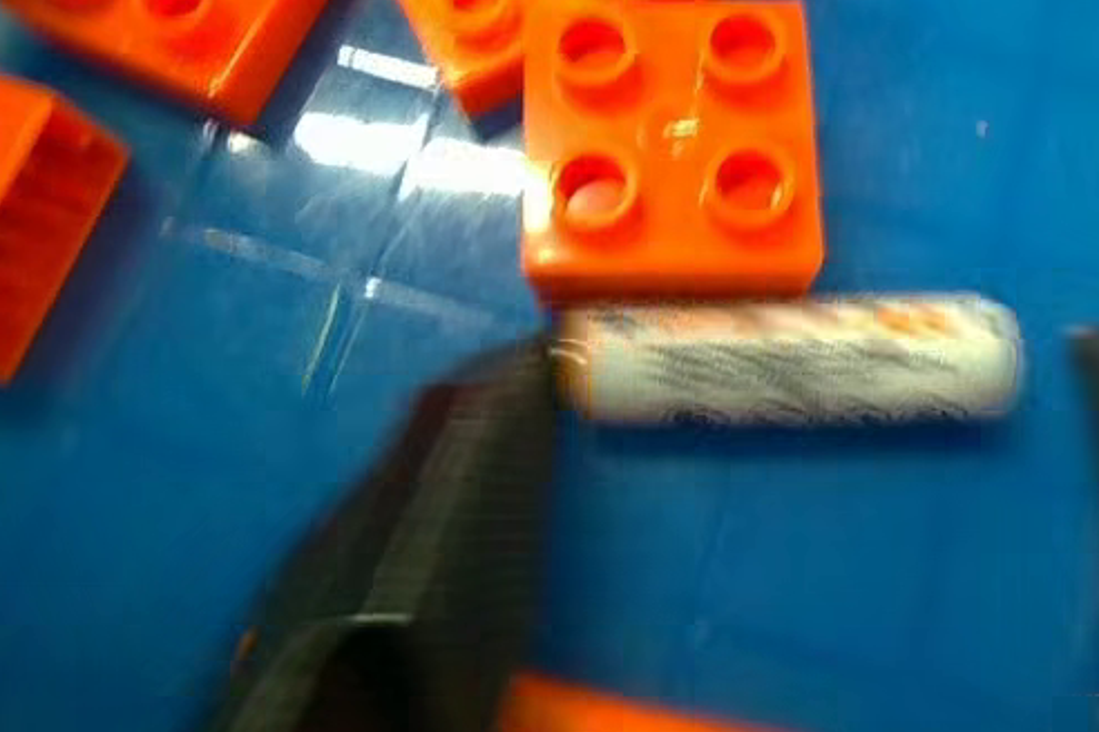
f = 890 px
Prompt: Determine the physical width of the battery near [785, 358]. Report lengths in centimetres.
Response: ~1.3 centimetres

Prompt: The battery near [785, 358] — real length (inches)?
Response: ~1.9 inches

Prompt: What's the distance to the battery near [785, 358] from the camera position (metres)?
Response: ~0.091 metres

